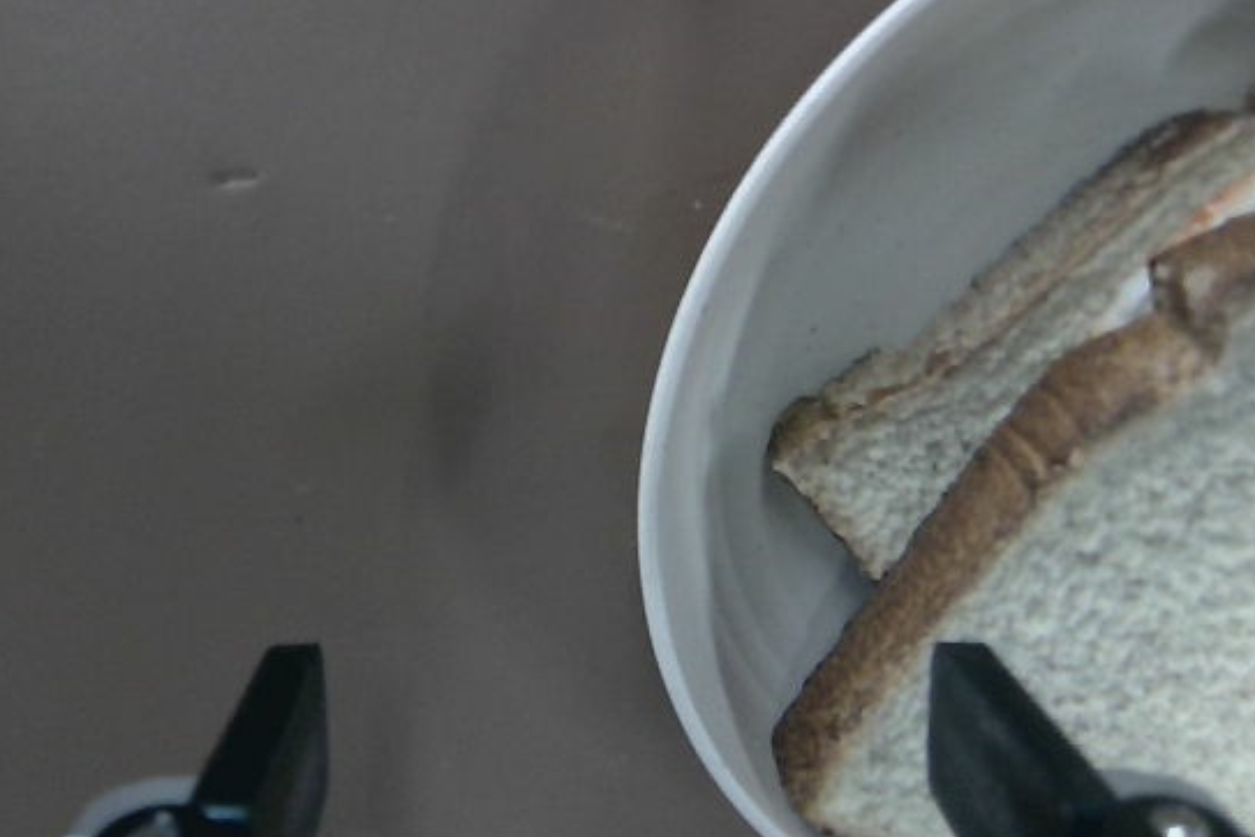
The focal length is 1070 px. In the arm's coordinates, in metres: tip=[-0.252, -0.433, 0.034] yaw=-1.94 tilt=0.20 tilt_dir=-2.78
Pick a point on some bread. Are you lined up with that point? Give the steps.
Bread: at (870, 447)
Where the gripper would land: (575, 555)
Error right in the image: about 0.046 m
Error up in the image: about 0.026 m
Image right, in the arm's axes = (cos(yaw), sin(yaw)) = (cos(-1.94), sin(-1.94)) = (-0.361, -0.933)
Image up, in the arm's axes = (-sin(yaw), cos(yaw)) = (0.933, -0.361)
Move = error right * image right + error up * image up = 0.046 * (-0.361, -0.933) + 0.026 * (0.933, -0.361) = (0.008, -0.052) m
Goal = tip + move = (-0.252, -0.433) + (0.008, -0.052) = (-0.244, -0.485) m
Distance to move = sqrt(0.008^2 + (-0.052)^2) = 0.053 m
Lined up (within 0.02 m)? 0.053 >= 0.02, so no
